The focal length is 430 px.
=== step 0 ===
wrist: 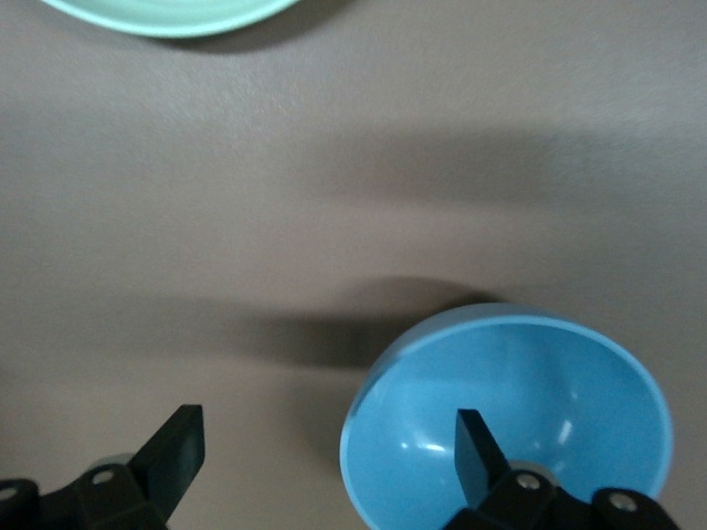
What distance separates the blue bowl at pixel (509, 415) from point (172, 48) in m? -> 0.231
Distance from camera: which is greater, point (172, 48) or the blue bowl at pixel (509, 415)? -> blue bowl at pixel (509, 415)
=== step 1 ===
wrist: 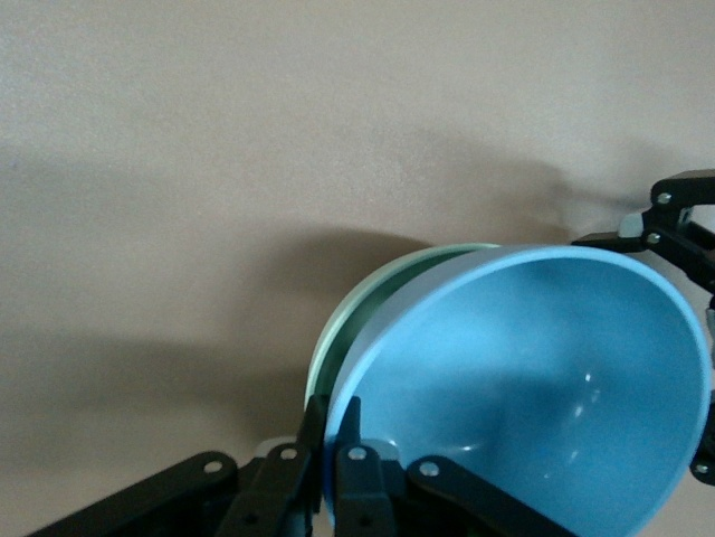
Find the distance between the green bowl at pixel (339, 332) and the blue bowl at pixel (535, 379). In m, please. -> 0.090
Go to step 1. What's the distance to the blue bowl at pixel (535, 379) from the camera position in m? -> 0.191
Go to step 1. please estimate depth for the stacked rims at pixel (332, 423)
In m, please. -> 0.129
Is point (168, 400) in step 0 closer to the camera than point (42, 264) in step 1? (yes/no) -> No.
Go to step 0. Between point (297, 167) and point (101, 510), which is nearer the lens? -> point (101, 510)
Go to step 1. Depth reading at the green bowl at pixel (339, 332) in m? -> 0.181
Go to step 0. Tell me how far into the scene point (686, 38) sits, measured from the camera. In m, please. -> 0.175
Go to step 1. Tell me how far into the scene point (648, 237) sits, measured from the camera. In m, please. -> 0.207
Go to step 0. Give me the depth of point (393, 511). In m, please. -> 0.189
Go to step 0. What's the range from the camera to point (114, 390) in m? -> 0.232
